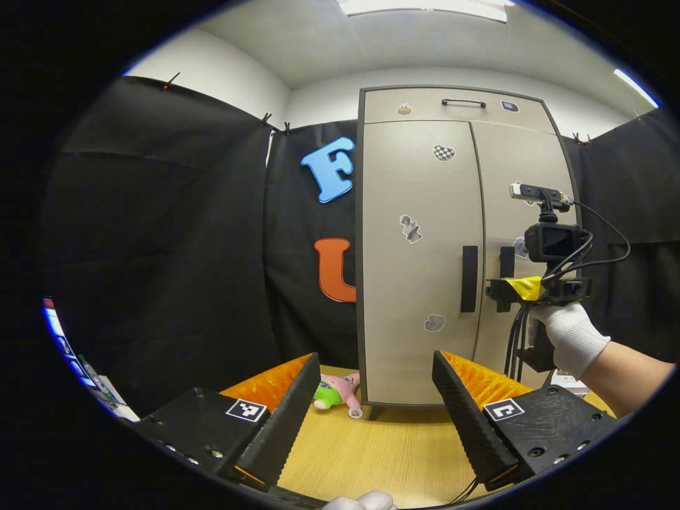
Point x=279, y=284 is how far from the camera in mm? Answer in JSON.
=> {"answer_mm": 1101}
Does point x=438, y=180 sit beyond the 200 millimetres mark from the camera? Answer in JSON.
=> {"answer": true}
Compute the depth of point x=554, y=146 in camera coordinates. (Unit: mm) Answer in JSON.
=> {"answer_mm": 314}
